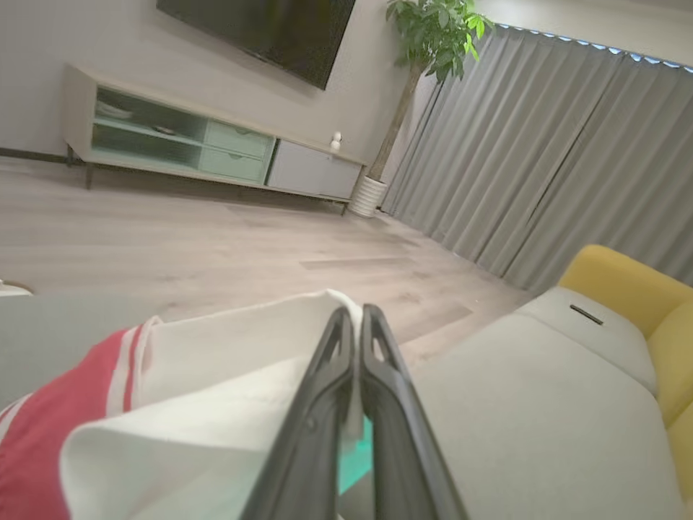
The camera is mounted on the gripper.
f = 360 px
Operator: Range to the spot at pixel column 645, row 304, in centimeters?
Robot: ~205 cm
Operator: depth of the spot at pixel column 351, row 196
(in centimeters)
Robot: ~314 cm
Operator: What's the range from the camera to the spot at pixel column 73, row 224, in centimeters?
Robot: ~141 cm
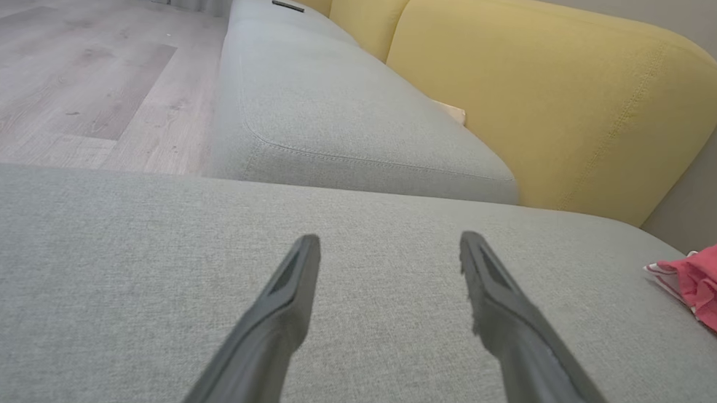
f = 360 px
Operator: Range to the spot at pixel column 60, row 1, in centimeters?
Robot: ~218 cm
Operator: depth of the backrest near column 547, row 89
(in centimeters)
Robot: ~72 cm
Operator: What's the range from the camera to the spot at pixel column 407, row 5, in centimeters?
Robot: ~143 cm
